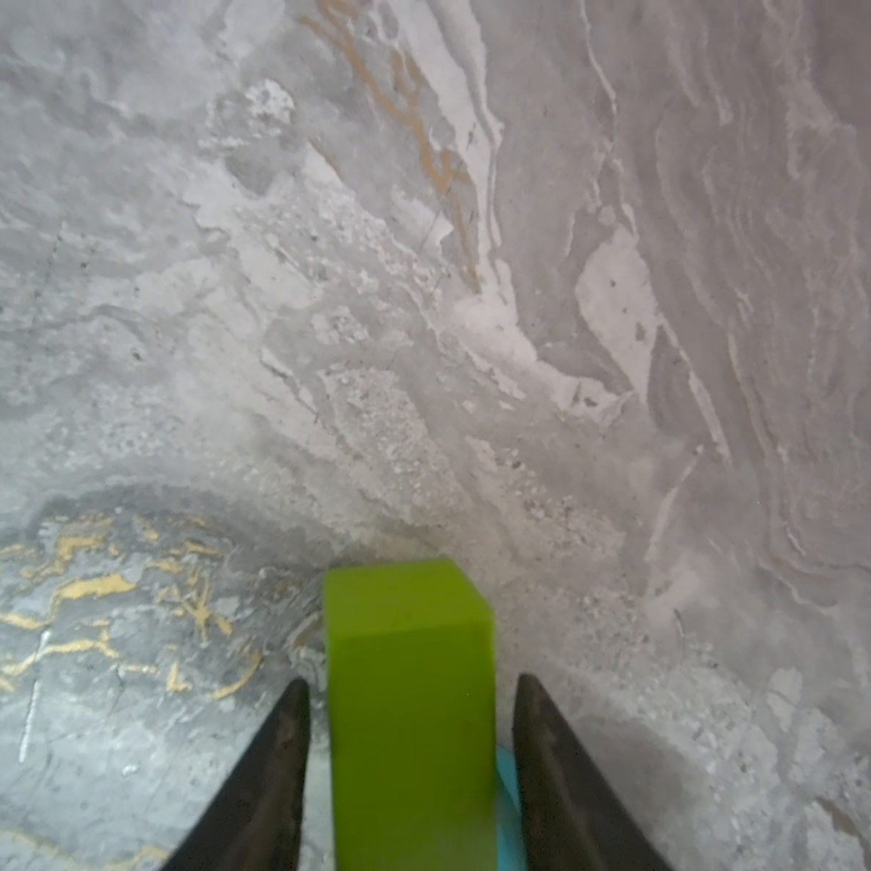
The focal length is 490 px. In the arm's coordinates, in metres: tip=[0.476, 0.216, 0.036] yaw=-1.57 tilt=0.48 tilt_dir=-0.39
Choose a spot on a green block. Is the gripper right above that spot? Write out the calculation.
Green block: pixel (438, 745)
Spot straight below the gripper: (420, 707)
Offset right in the image ≈ 0.000 m
Offset up in the image ≈ 0.003 m
Image right, in the arm's axes = (cos(yaw), sin(yaw)) = (cos(-1.57), sin(-1.57)) = (0.001, -1.000)
Image up, in the arm's axes = (-sin(yaw), cos(yaw)) = (1.000, 0.001)
Move = offset right × image right + offset up × image up = 0.000 × (0.001, -1.000) + 0.003 × (1.000, 0.001) = (0.003, 0.000) m
Target = tip + move = (0.476, 0.216) + (0.003, 0.000) = (0.479, 0.216) m
Distance to move = √(0.003² + 0.000²) = 0.003 m
Lined up (within 0.02 m)? 0.003 < 0.02, so yes
